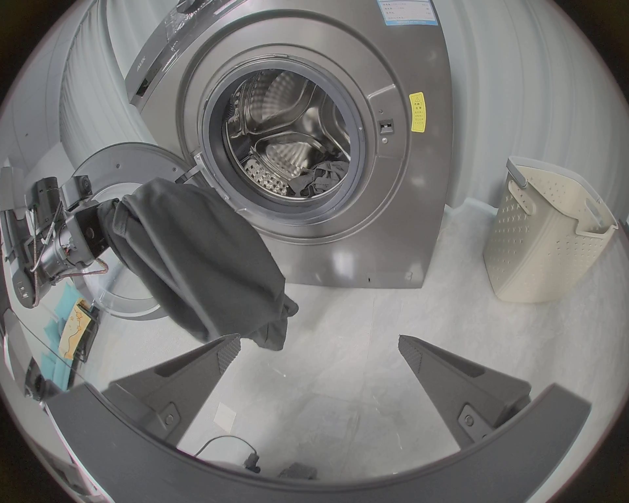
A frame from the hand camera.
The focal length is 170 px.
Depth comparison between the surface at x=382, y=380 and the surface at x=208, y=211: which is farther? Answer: The farther one is the surface at x=382, y=380.
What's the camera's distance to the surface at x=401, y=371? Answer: 0.36 meters, roughly.
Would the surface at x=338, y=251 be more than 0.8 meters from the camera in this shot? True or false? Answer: false
